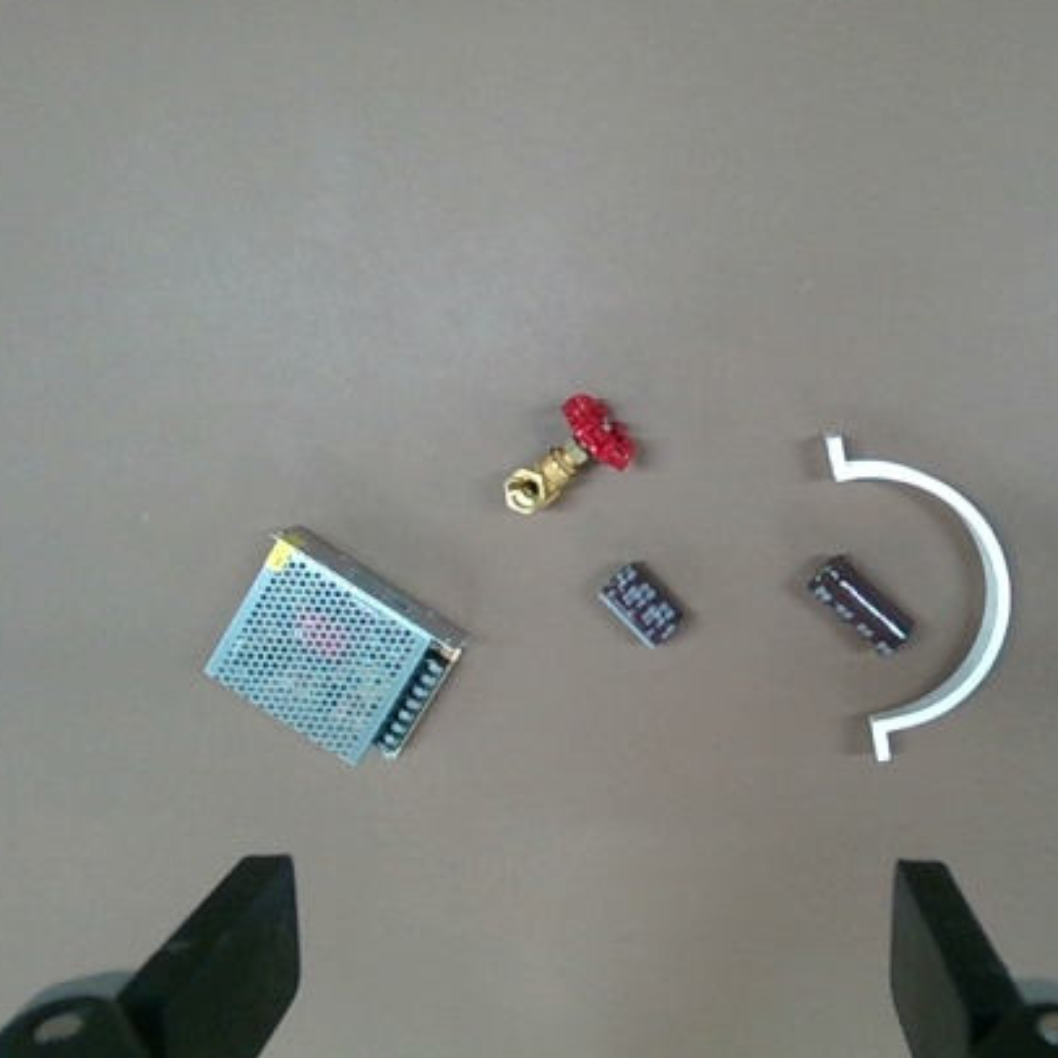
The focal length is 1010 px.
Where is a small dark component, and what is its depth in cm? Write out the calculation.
Location: (837, 587)
Endpoints: (822, 566), (901, 646)
Size in the image = √((901 − 822)² + (646 − 566)²) = 112 px
True size ≈ 6.6 cm
Distance from the camera = focal length × true size ÷ size in the image = 1010 × 6.6 ÷ 112 = 59.5 cm
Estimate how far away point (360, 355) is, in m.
0.62
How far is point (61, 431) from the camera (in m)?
0.64
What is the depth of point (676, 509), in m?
0.62
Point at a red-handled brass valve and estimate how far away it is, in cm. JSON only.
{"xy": [600, 439], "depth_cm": 57.2}
